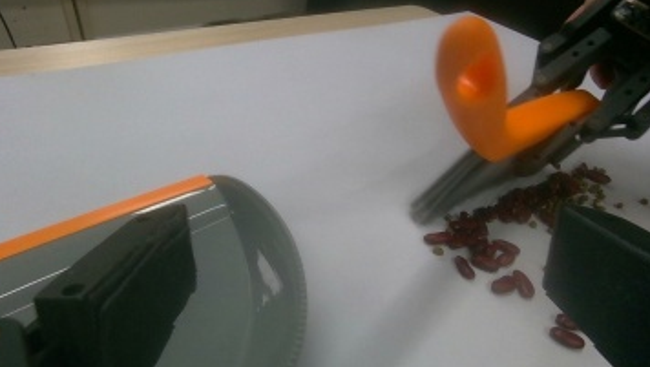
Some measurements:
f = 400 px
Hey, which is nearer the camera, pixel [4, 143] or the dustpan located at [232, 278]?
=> dustpan located at [232, 278]
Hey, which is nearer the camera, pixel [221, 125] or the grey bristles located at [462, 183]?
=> grey bristles located at [462, 183]
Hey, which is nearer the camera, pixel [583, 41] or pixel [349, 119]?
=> pixel [583, 41]
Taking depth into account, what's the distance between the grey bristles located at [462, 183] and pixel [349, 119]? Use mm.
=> 117
